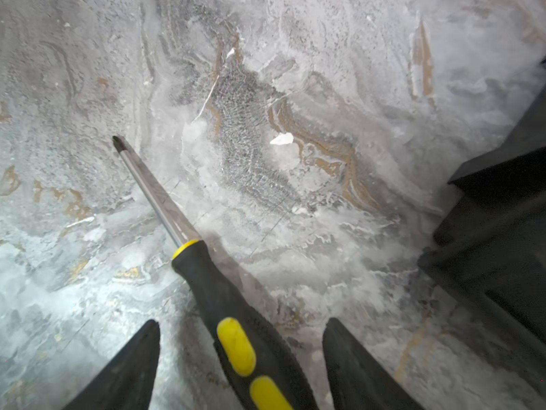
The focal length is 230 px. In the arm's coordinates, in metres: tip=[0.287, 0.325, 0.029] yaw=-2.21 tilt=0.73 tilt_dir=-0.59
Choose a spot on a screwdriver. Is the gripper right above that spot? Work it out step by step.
Screwdriver: pixel (262, 369)
Spot straight below the gripper: (247, 333)
Gap right in the image ~ 0.006 m
Gap up in the image ~ -0.007 m
Image right, in the arm's axes = (cos(yaw), sin(yaw)) = (cos(-2.21), sin(-2.21)) = (-0.597, -0.803)
Image up, in the arm's axes = (-sin(yaw), cos(yaw)) = (0.803, -0.597)
Move = gap right * image right + gap up * image up = 0.006 * (-0.597, -0.803) + (-0.007) * (0.803, -0.597) = (-0.009, -0.001) m
New position = tip + move = (0.287, 0.325) + (-0.009, -0.001) = (0.278, 0.324) m
Distance to move = sqrt((-0.009)**2 + (-0.001)**2) = 0.009 m
Lined up (within 0.02 m)? 0.009 < 0.02, so yes
